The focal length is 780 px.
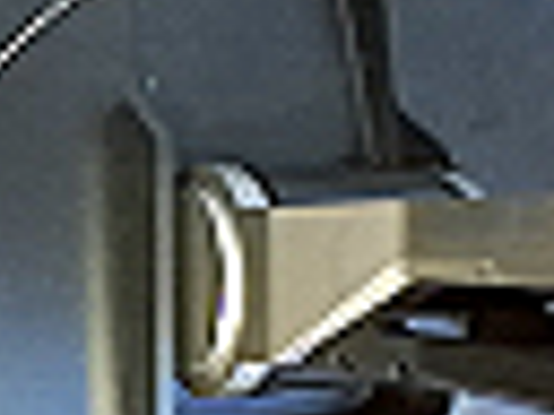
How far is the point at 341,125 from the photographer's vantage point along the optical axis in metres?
0.57

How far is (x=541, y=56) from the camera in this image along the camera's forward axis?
25.76 inches

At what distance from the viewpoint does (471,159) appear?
0.60 metres

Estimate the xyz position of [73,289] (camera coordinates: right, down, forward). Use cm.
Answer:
(-11.2, 4.5, 41.6)

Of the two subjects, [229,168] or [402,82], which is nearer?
[229,168]

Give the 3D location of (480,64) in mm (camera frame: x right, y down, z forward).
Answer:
(148, -106, 618)

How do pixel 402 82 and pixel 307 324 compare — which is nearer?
pixel 307 324

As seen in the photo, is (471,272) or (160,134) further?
(160,134)

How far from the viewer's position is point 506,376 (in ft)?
0.92

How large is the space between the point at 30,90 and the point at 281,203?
156mm

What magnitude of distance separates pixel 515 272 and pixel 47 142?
264 mm

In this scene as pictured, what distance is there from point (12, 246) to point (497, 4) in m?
0.42

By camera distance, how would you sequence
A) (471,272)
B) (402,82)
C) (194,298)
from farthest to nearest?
(402,82) → (194,298) → (471,272)

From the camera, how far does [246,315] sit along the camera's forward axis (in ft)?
1.21

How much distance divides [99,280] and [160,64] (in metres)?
0.16

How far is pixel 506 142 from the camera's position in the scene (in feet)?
2.03

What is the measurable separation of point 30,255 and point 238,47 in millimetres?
216

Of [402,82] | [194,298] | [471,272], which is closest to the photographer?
[471,272]

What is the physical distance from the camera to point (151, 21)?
50.7 cm

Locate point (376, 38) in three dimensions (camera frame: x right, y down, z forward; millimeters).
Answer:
(68, -120, 581)

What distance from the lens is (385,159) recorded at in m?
0.57

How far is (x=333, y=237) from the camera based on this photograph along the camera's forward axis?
33.4 centimetres

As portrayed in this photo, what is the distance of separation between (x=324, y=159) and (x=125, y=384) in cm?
22.3
